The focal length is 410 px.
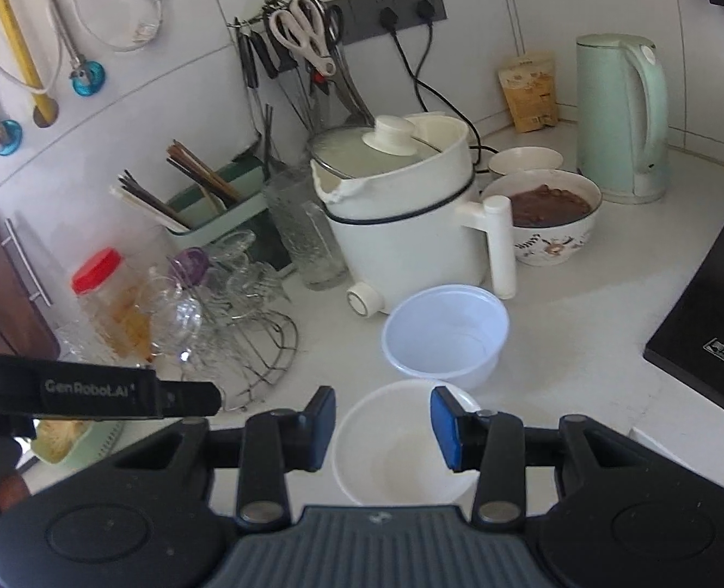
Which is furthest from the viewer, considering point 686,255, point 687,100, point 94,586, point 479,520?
point 687,100

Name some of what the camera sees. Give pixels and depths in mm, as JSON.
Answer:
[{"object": "shallow white bowl", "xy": [395, 453], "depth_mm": 324}, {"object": "handle", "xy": [501, 245], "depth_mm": 361}, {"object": "translucent plastic bowl", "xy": [444, 332], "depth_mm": 415}, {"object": "green kettle", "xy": [621, 120], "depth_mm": 426}, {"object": "white electric pot", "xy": [403, 218], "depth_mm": 366}]

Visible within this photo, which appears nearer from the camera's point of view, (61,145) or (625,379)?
(625,379)

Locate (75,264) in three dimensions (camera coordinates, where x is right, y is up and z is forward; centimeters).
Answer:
(-45.3, 4.8, 51.6)

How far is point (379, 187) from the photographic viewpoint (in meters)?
0.35

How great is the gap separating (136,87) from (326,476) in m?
0.57

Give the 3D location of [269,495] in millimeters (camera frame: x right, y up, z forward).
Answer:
(-16, -34, 61)

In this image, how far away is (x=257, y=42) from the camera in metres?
0.48

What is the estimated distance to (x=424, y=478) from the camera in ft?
0.98

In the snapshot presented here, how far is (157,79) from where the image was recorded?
0.48 m

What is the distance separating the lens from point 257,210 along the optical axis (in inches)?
21.21

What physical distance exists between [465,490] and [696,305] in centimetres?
30.5

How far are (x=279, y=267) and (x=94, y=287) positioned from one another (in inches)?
11.07

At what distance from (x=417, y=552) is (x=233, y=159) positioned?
60.3 centimetres

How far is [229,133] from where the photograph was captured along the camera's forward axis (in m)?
0.57

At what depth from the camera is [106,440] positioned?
0.41 meters

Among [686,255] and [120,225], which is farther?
[120,225]

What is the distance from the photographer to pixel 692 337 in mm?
287
